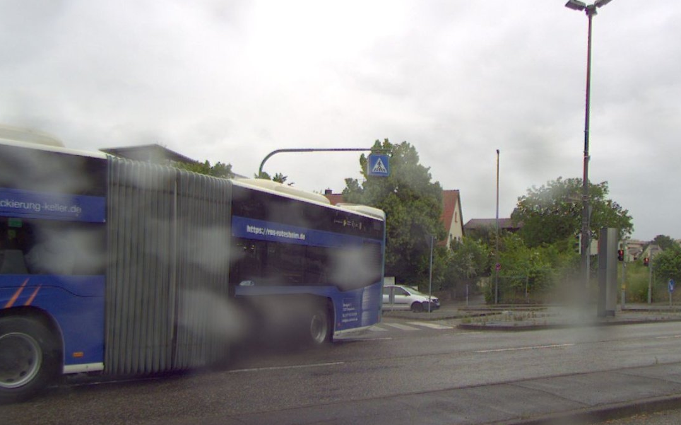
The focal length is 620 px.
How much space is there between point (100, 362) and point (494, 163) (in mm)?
38628

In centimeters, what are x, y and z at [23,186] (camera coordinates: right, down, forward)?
(-354, -27, 695)

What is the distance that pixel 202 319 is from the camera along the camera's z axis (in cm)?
863

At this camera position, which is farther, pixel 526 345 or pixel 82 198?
pixel 526 345

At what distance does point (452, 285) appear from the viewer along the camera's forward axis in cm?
4955

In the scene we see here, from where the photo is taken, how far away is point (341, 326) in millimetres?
13170

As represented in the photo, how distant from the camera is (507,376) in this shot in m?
7.61

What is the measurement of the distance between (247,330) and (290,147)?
14626mm

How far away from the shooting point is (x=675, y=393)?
6.95 m

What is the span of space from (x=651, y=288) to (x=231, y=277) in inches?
1472

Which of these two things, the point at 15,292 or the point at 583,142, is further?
the point at 583,142

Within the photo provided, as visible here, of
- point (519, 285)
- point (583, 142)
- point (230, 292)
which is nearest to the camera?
point (230, 292)

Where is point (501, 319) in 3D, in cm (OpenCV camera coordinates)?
(452, 290, 1736)

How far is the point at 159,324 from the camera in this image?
8030mm

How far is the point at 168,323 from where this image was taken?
26.8ft

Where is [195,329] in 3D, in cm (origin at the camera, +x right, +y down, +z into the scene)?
(-201, 156, 849)

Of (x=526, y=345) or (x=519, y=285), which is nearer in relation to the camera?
(x=526, y=345)

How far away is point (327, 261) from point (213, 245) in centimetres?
553

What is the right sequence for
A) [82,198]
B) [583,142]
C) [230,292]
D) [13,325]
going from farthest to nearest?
[583,142]
[230,292]
[82,198]
[13,325]

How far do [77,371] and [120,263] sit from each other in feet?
4.45

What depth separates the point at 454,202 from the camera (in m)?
66.6

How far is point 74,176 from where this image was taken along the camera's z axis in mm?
7372

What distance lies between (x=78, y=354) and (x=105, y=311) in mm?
580
